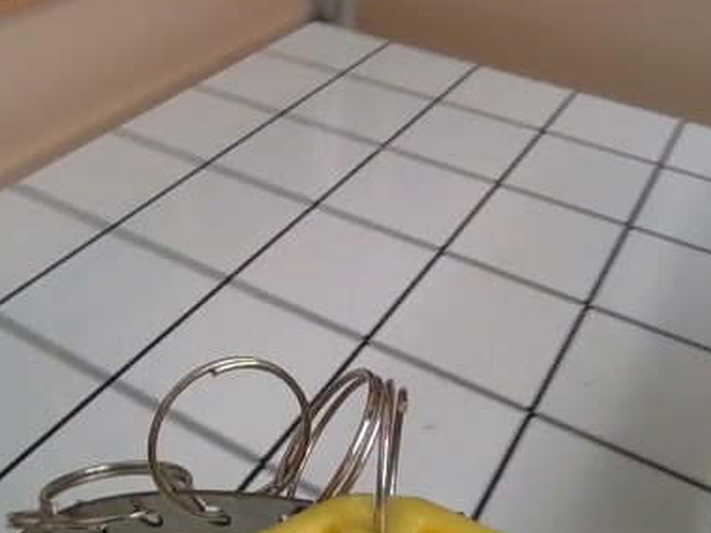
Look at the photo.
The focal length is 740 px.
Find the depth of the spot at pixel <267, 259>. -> 19.0 inches
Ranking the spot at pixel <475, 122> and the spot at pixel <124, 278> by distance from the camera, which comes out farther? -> the spot at pixel <475, 122>
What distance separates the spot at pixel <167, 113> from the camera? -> 24.9 inches
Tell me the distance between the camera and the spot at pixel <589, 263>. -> 19.2 inches
